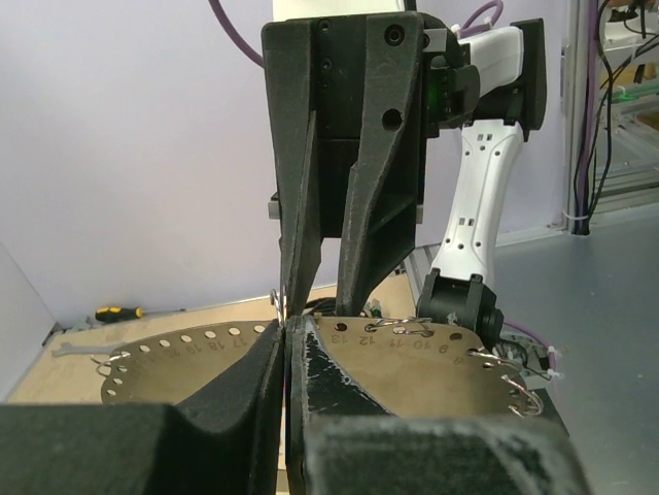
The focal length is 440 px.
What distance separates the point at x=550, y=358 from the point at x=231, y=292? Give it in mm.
572 mm

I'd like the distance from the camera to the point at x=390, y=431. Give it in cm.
Estimated at 3.5 cm.

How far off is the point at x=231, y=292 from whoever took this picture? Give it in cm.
87.5 cm or so.

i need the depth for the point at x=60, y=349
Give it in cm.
The point at x=60, y=349 sits about 82.4 cm away.

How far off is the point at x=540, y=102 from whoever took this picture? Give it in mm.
The point at x=540, y=102 sits about 511 mm away.

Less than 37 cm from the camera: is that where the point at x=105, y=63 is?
No.

